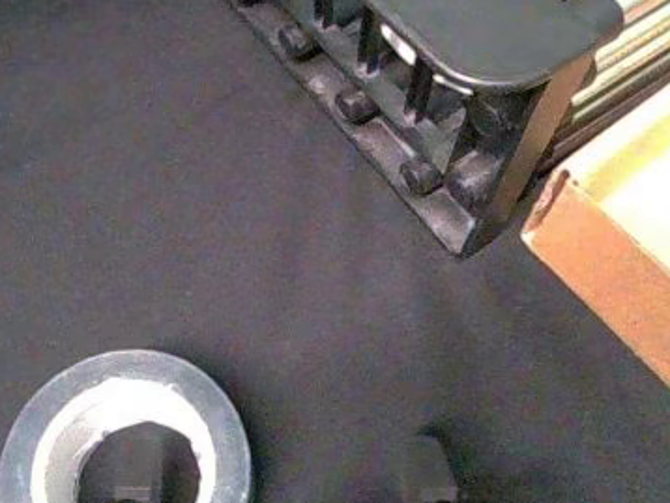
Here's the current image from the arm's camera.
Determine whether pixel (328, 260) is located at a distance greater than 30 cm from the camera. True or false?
false
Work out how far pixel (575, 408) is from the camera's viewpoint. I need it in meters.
0.197
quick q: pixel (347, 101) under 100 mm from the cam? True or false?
false
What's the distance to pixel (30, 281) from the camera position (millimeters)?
209
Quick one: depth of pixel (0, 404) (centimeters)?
19.3
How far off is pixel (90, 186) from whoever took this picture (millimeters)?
224
